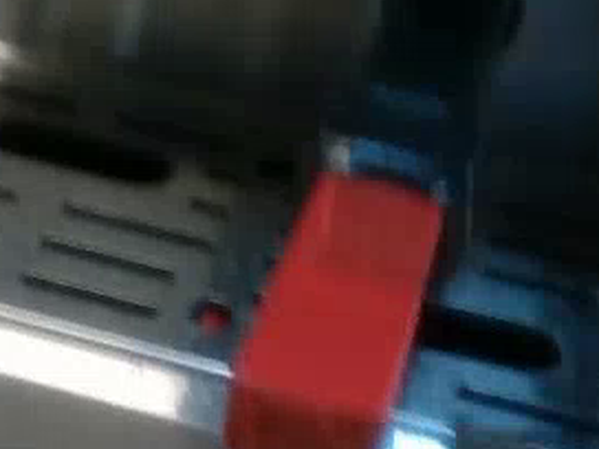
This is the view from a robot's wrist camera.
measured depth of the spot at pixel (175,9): 39.6 cm
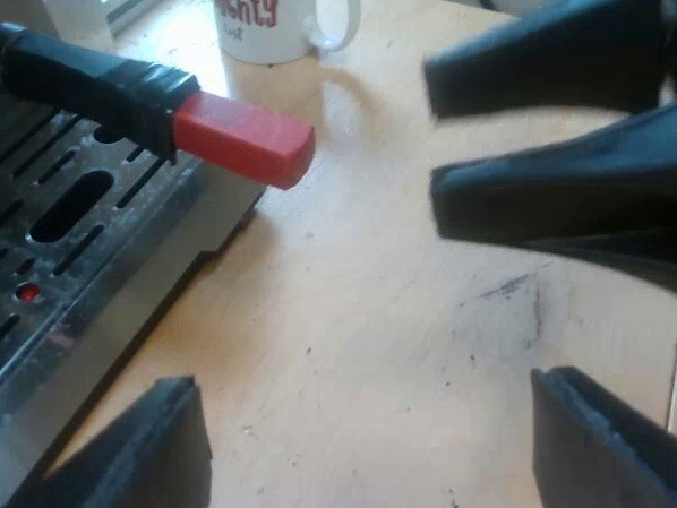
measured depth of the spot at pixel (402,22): 59.2 cm
